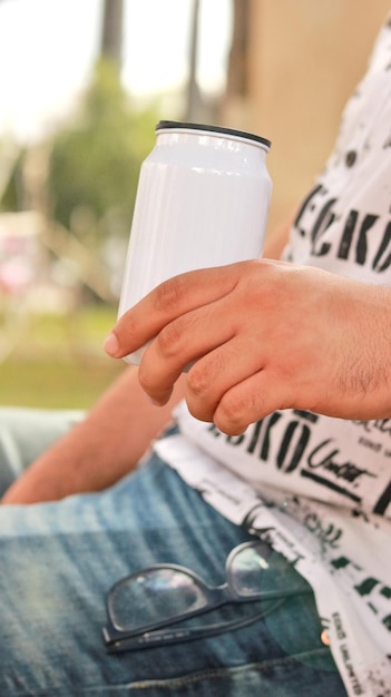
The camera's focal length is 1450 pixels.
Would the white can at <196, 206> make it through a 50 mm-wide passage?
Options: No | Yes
No
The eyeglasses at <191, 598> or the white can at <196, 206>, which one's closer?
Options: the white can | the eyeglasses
the white can
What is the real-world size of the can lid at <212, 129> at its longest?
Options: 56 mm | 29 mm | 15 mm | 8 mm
56 mm
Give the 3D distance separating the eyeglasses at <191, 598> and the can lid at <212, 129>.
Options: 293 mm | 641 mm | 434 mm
293 mm
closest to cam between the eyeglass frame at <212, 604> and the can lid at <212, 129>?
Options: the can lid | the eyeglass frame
the can lid
